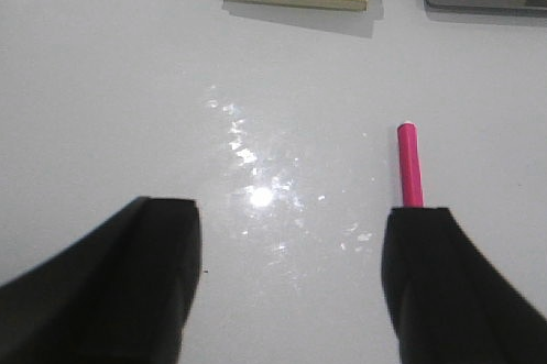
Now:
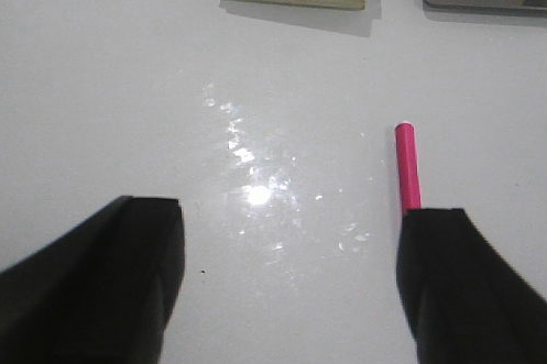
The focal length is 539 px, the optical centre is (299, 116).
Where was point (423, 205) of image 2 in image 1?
[425, 205]
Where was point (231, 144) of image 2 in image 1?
[234, 145]
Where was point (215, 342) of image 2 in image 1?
[218, 342]
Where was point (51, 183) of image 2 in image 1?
[55, 184]
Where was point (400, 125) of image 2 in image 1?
[402, 126]
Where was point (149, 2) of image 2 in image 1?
[152, 4]
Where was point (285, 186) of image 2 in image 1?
[288, 186]
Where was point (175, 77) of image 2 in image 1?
[178, 79]
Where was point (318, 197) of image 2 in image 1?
[321, 197]
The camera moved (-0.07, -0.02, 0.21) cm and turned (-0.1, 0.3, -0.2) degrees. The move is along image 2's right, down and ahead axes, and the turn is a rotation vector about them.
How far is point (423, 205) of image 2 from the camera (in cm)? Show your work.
Match in image 1: (425, 205)
Lens distortion: small
Without the rotation = (425, 205) rotated by (0.1, -0.3, 0.2) degrees = (422, 204)
Shift in x = 422 - 423 = -1 px, too small to triangulate
Estimated depth ~ 42.5 cm
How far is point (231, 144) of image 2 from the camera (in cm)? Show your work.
Match in image 1: (234, 145)
Lens distortion: small
Without the rotation = (234, 145) rotated by (0.1, -0.3, 0.2) degrees = (231, 144)
Shift in x = 231 - 231 = 0 px, too small to triangulate
Estimated depth ~ 45.4 cm
